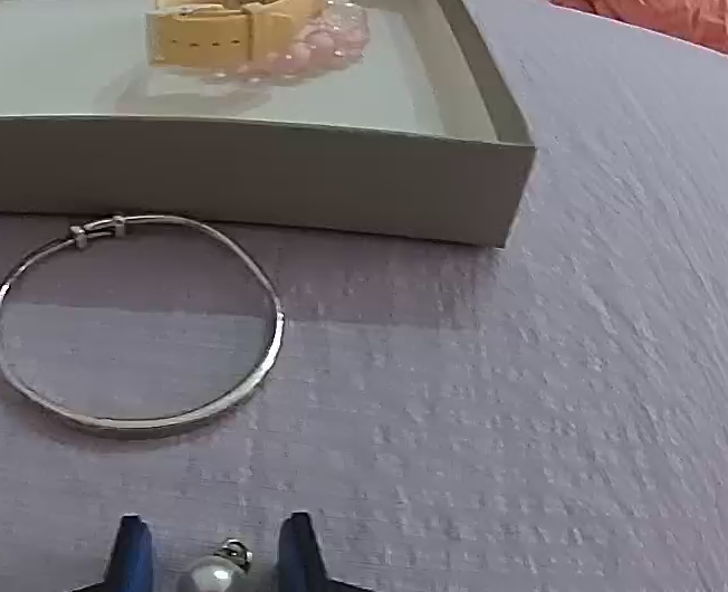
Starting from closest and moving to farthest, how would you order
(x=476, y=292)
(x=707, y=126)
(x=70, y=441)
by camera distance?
(x=70, y=441) < (x=476, y=292) < (x=707, y=126)

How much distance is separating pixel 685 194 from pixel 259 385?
7.44 inches

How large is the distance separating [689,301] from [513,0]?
245mm

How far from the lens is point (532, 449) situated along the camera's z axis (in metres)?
0.152

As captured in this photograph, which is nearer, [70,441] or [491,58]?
[70,441]

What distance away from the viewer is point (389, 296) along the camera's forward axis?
179 mm

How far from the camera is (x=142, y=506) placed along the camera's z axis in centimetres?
12.6

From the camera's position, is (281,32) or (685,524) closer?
(685,524)

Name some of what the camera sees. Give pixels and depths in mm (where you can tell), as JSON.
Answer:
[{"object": "tray", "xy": [60, 182], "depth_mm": 172}, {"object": "pink bead bracelet", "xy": [335, 37]}, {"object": "thin round bangle", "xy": [139, 421]}, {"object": "yellow watch", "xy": [236, 3]}]

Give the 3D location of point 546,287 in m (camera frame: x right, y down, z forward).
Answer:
(0.052, -0.003, 0.193)

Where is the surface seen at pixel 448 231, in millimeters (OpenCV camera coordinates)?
(24, -18, 192)

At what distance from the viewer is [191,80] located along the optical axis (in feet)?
0.804

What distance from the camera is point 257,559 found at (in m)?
0.123

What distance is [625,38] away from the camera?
1.208 feet

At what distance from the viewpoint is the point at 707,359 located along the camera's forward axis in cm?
18.5

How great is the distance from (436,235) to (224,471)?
92 mm

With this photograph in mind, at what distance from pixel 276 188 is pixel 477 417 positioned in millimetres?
77

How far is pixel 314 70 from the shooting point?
10.26 inches
